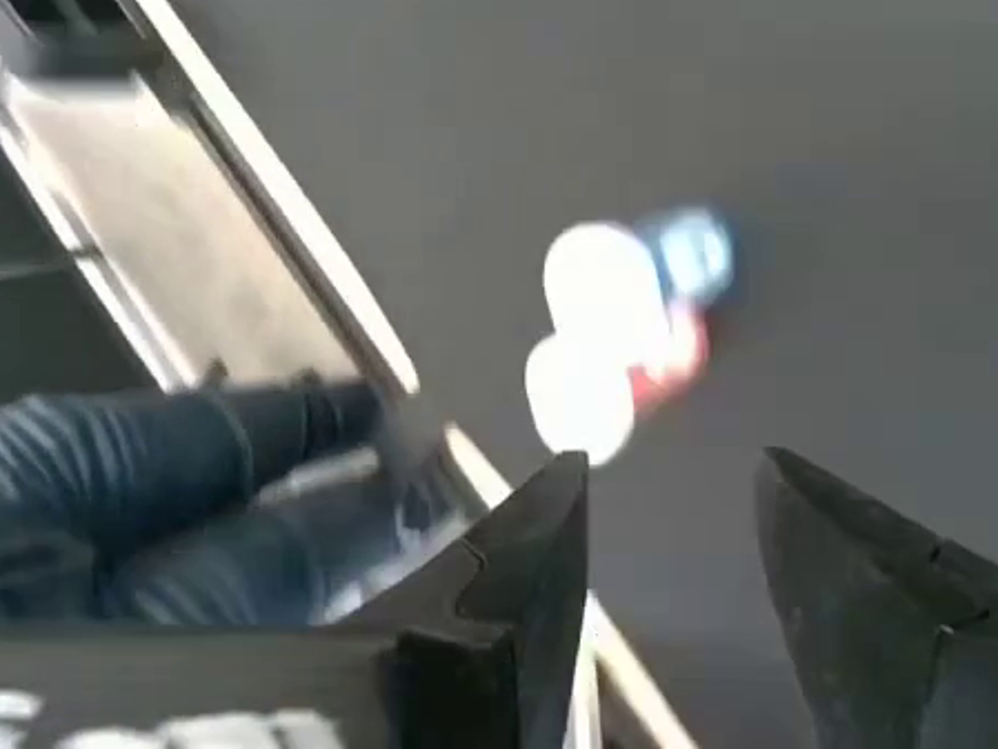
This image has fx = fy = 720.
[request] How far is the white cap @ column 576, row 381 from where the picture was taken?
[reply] 17.5 cm
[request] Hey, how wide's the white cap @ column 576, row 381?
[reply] 3.0 cm
